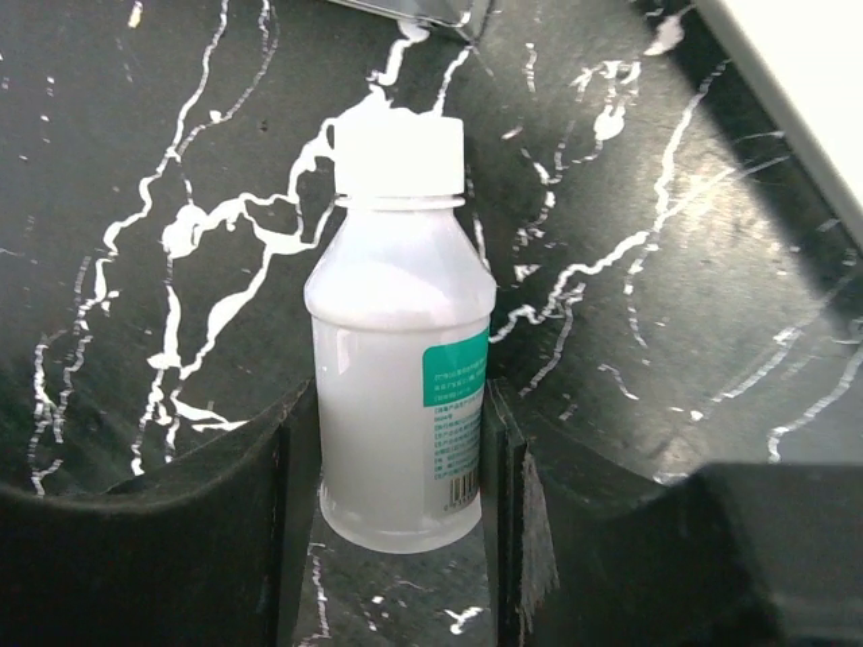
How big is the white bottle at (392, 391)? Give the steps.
Physical span ≈ 9.7 cm
Opposite edges: (381, 550), (413, 114)
Span in the image = √((413 − 381)² + (550 − 114)²) = 437 px
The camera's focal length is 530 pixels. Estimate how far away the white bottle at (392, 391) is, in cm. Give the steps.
Depth = focal length × physical span / span in the image = 530 × 9.7 / 437 = 11.8 cm
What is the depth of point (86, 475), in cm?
21.3
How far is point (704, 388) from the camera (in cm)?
14.1
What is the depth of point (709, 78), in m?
0.122
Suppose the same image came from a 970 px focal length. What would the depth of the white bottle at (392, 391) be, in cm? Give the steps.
Depth = focal length × physical span / span in the image = 970 × 9.7 / 437 = 21.5 cm
